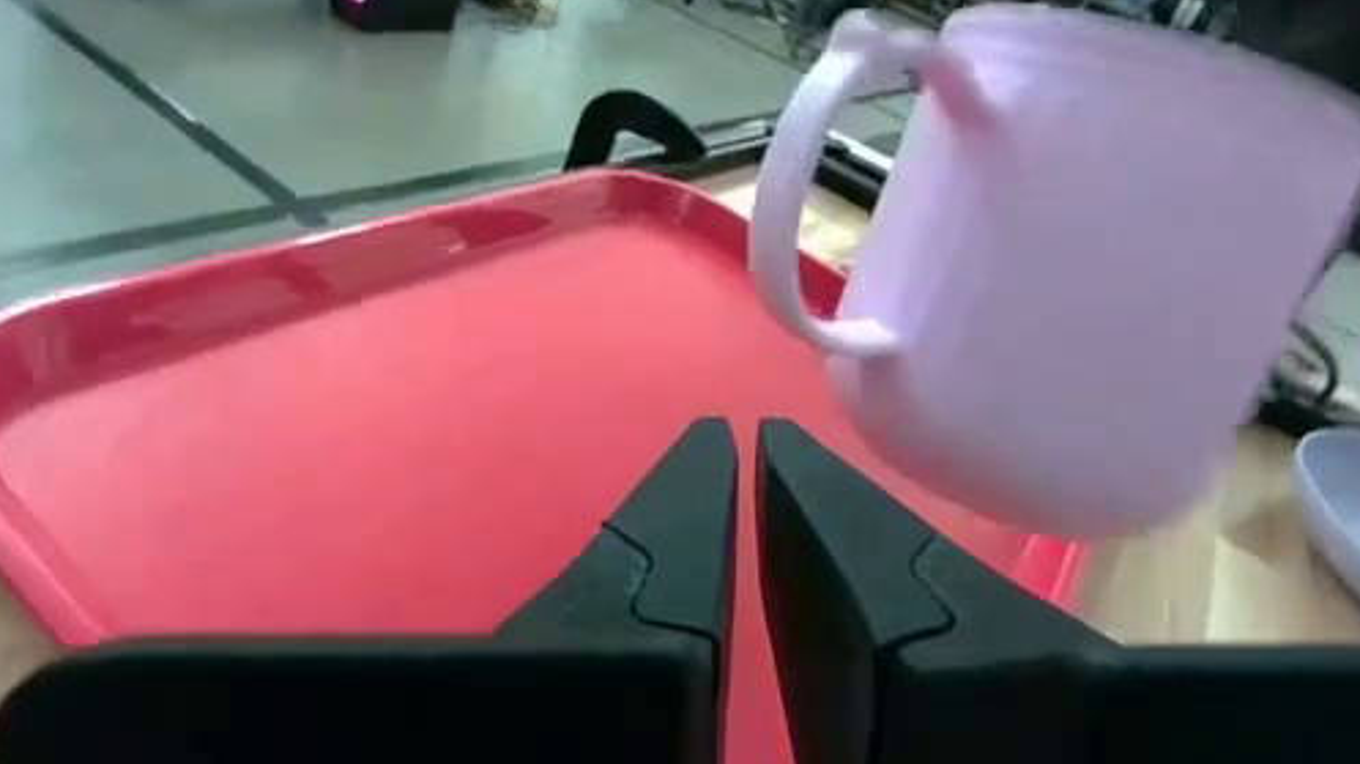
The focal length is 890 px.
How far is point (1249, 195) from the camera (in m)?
0.149
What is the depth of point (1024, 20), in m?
0.159
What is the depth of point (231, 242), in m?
1.949
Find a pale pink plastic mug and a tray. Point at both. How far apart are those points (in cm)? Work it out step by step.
Pale pink plastic mug: pixel (1134, 168), depth ~ 15.0 cm
Tray: pixel (313, 436), depth ~ 33.6 cm
Difference in the image plane ~ 22.7 cm
Depth difference = 33.6 - 15.0 = 18.6 cm
Straight-line distance = sqrt(difference in the image plane**2 + depth difference**2) = sqrt(22.7**2 + 18.6**2) = 29.3 cm
